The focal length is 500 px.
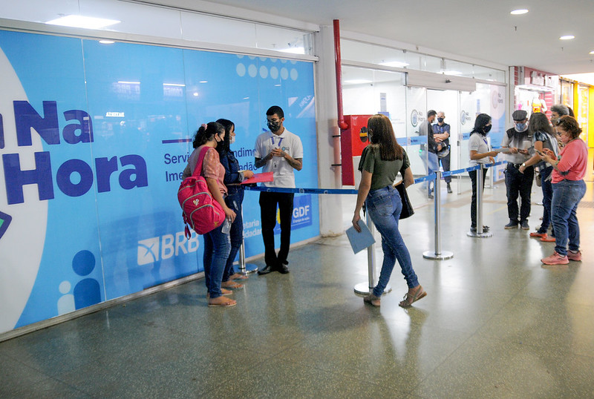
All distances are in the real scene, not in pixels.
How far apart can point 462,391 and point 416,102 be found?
6.92 meters

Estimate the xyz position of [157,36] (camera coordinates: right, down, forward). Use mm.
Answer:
(-1302, -1516, 4633)

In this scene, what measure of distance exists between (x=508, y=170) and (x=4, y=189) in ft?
18.6

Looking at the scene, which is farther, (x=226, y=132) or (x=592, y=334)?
(x=226, y=132)

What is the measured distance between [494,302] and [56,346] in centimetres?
332

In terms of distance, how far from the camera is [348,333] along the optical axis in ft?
11.4

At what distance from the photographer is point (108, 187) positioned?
4301 millimetres

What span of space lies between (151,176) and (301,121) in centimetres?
238

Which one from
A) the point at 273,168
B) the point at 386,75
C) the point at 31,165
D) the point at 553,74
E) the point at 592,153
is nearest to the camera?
the point at 31,165

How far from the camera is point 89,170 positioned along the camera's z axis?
4156 mm

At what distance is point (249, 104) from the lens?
18.3 ft

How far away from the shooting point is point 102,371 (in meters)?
3.13

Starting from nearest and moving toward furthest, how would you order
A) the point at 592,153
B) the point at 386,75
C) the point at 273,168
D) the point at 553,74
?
1. the point at 273,168
2. the point at 386,75
3. the point at 553,74
4. the point at 592,153

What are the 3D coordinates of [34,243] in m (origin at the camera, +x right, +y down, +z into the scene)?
(-2.03, 0.34, 3.85)

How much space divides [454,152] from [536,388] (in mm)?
10421

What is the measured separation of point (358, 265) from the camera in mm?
5281

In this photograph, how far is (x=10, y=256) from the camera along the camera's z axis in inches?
147

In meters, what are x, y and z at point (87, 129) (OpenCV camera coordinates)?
(-1.74, -0.58, 4.14)

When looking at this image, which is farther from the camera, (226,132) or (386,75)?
(386,75)

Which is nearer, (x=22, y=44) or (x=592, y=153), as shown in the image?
(x=22, y=44)

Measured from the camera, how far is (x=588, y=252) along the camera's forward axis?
5285 millimetres

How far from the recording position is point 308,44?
6578 millimetres

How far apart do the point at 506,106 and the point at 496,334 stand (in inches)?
446
